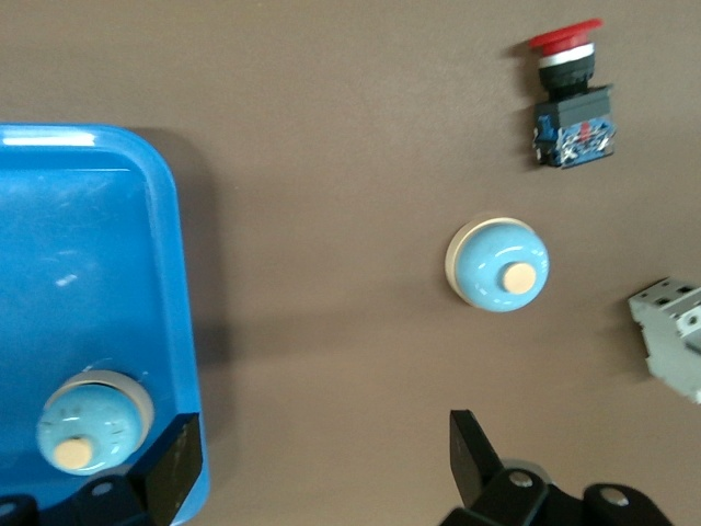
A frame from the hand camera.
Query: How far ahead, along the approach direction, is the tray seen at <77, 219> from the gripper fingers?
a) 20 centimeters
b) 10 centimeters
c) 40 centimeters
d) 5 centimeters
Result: b) 10 centimeters
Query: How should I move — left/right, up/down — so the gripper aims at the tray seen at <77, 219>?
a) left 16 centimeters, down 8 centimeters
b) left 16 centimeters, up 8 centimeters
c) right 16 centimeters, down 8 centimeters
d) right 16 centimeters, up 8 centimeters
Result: b) left 16 centimeters, up 8 centimeters
